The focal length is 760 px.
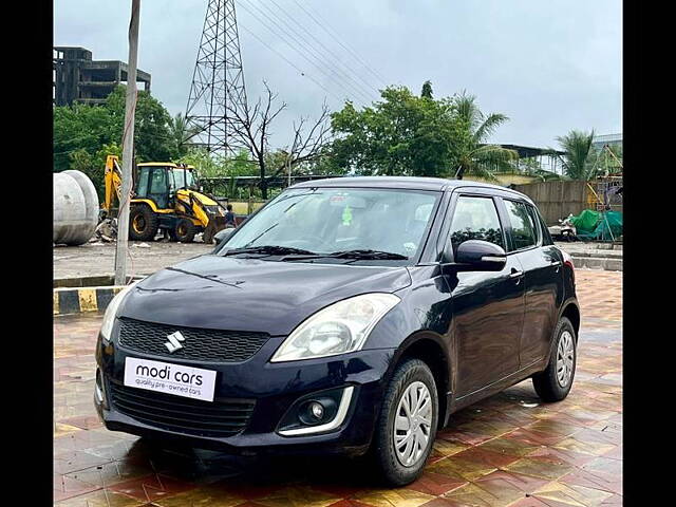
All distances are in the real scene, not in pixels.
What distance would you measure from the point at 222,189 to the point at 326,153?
319 inches

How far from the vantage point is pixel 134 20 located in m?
10.7

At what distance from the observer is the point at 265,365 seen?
3.23 meters

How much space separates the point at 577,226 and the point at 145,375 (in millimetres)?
30929

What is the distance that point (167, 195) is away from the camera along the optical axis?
26344 mm

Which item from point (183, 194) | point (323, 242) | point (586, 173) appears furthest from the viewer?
point (586, 173)

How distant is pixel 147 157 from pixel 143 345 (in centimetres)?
5322

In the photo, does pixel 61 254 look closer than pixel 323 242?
No

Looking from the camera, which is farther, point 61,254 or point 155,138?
point 155,138

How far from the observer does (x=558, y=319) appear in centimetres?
543

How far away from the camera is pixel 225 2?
1753 inches

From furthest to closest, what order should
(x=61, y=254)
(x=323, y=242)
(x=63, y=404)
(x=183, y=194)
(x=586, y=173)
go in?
(x=586, y=173), (x=183, y=194), (x=61, y=254), (x=63, y=404), (x=323, y=242)

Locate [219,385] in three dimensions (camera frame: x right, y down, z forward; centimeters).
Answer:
(-51, 56, 323)

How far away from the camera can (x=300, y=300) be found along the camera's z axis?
3459mm

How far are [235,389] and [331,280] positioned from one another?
29.9 inches

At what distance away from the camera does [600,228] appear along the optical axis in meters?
30.5

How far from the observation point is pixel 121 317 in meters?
3.71

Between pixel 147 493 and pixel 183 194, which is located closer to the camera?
pixel 147 493

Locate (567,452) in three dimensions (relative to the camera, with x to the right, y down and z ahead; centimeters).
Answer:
(133, 115, 436)

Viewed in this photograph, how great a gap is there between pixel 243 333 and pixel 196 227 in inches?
894

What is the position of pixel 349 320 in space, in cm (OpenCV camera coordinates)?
(5, 30, 342)

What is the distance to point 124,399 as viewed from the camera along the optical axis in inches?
140

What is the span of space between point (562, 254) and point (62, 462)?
3809 mm
